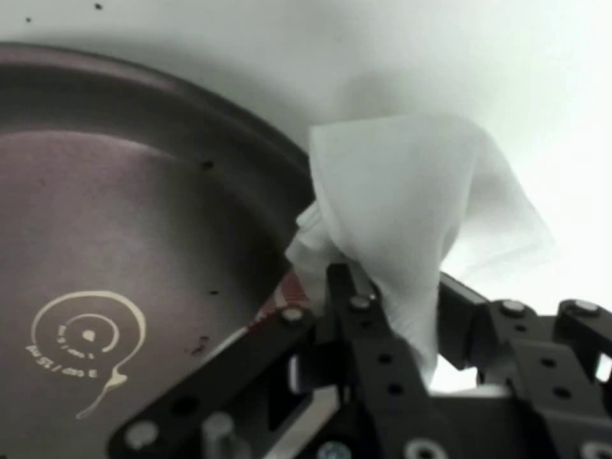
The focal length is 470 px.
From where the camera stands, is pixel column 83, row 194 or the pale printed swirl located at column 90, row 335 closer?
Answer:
Pixel column 83, row 194.
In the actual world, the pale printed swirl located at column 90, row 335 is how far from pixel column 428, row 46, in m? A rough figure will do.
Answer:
0.23 m.
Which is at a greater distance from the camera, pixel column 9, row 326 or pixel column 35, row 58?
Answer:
Pixel column 9, row 326.
